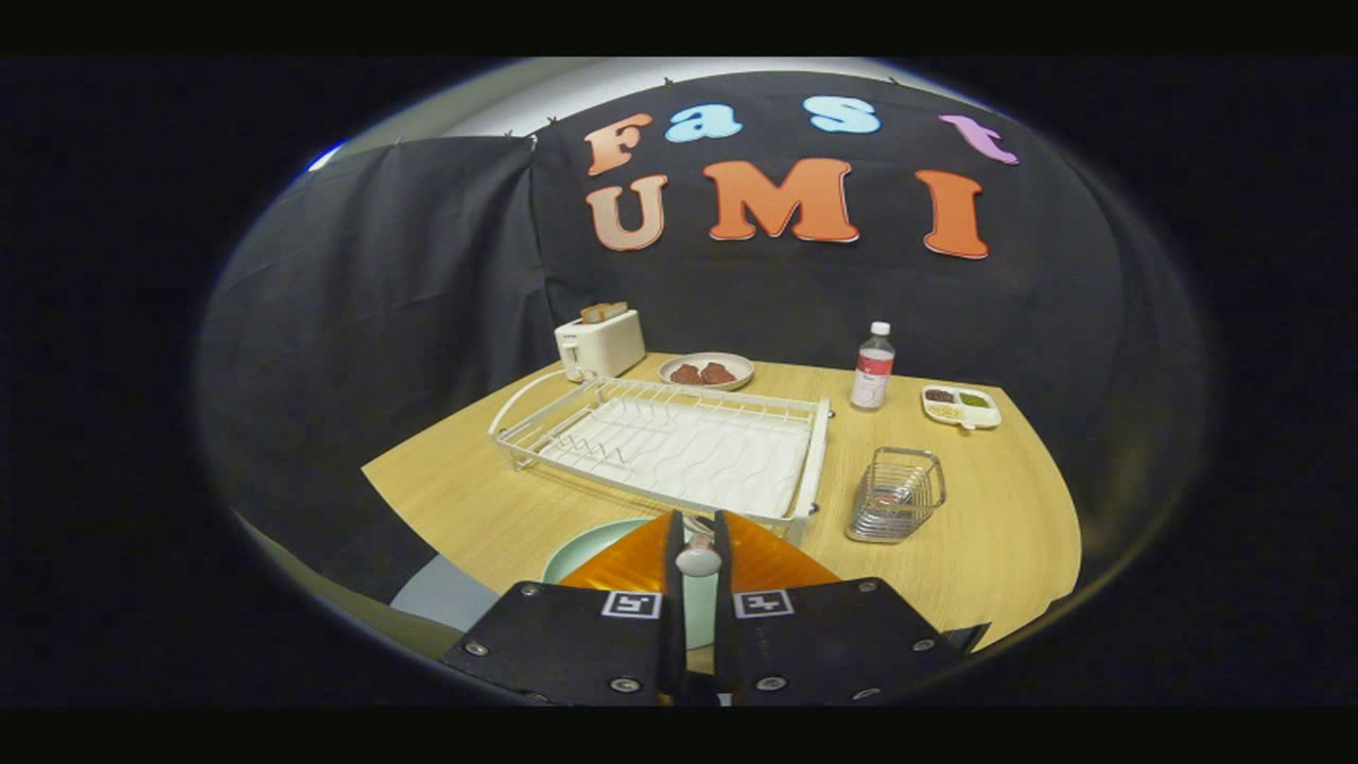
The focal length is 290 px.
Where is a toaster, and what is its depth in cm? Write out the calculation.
Position in the image: (601, 346)
Endpoints: (596, 323), (606, 376)
Apparent span = √((606 - 596)² + (376 - 323)²) = 54 px
Actual span ≈ 13.1 cm
Depth = focal length × actual span / apparent span = 290 × 13.1 / 54 = 70.4 cm
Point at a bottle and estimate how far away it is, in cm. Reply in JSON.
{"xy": [874, 353], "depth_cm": 44.0}
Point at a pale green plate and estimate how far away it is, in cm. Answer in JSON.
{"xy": [596, 539], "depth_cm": 26.7}
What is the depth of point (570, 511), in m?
0.353
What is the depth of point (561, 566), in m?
0.235
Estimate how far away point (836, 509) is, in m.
0.321
